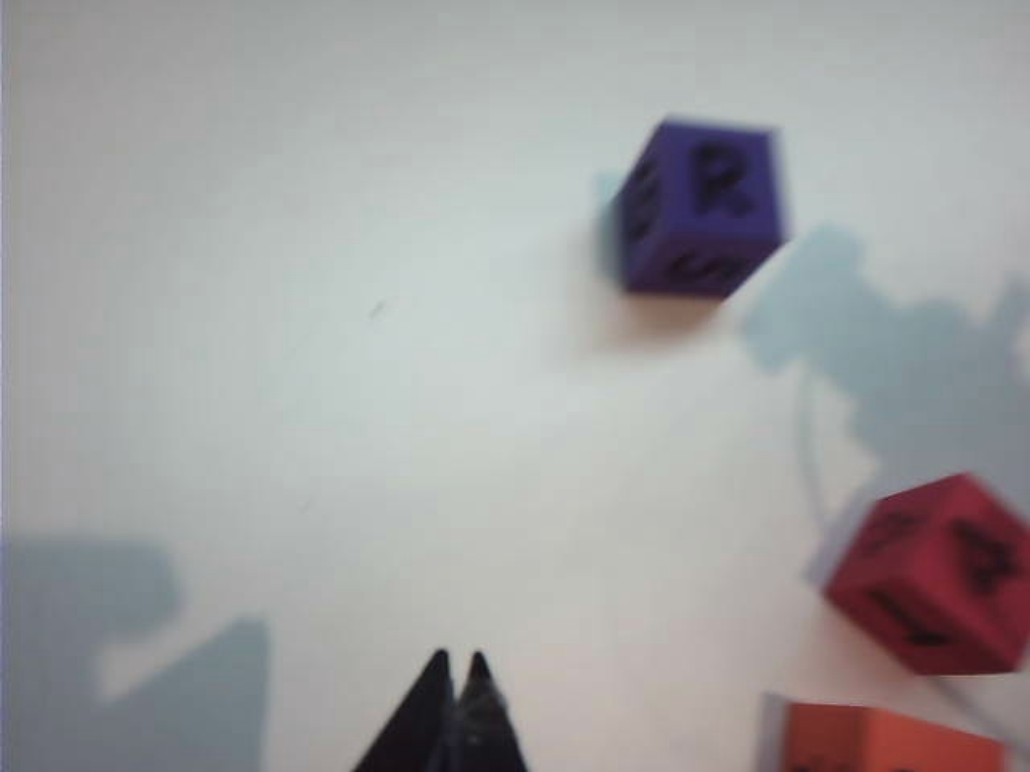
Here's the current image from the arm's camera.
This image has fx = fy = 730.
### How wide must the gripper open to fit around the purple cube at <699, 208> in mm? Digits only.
72

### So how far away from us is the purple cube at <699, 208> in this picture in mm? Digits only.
278

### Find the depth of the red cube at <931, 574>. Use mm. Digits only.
253

